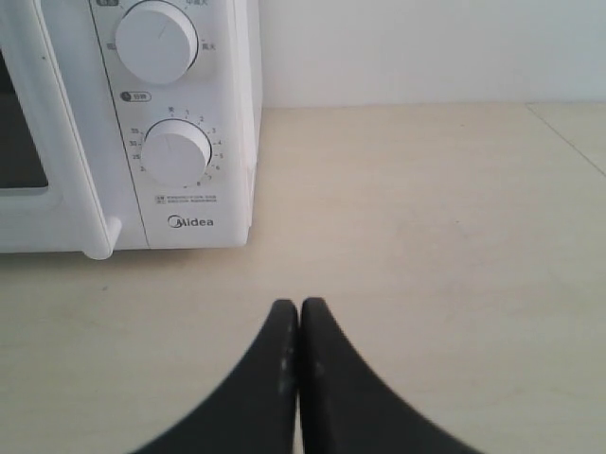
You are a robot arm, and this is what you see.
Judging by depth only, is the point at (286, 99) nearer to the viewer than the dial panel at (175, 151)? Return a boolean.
false
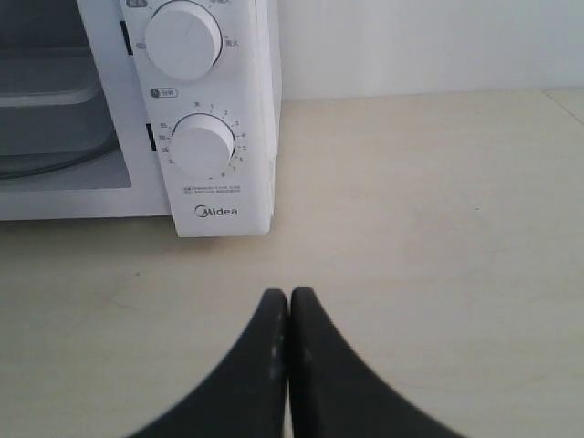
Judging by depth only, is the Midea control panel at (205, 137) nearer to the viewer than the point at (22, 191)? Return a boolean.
true
